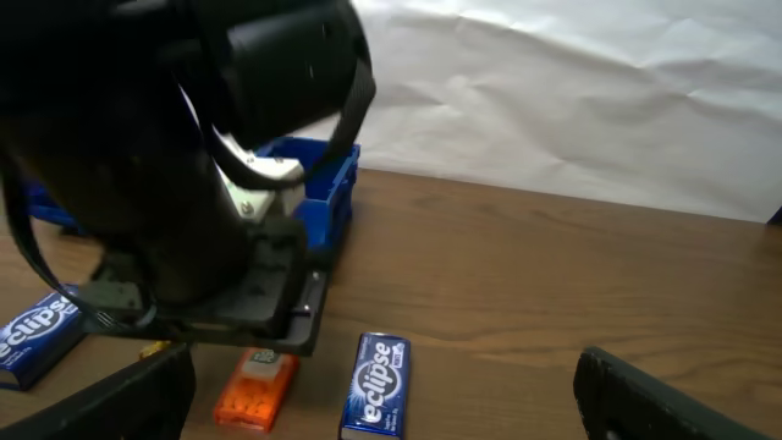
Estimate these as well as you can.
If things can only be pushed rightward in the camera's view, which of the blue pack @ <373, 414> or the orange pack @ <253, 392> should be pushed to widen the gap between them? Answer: the blue pack
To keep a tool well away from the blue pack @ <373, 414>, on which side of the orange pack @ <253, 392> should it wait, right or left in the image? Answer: left
